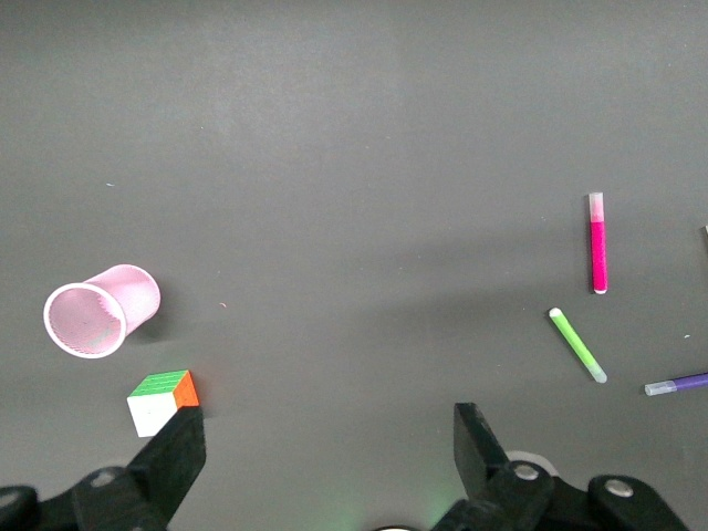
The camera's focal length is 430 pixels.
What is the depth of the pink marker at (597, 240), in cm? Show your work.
Actual size ≈ 13.1 cm
Edge pixels: (595, 192), (600, 293)
Apparent size = √((600 − 595)² + (293 − 192)²) = 101 px
Distance = focal length × actual size ÷ apparent size = 430 × 13.1 ÷ 101 = 55.8 cm
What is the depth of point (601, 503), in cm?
9.2
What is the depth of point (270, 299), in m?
0.57
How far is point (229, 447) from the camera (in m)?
0.63
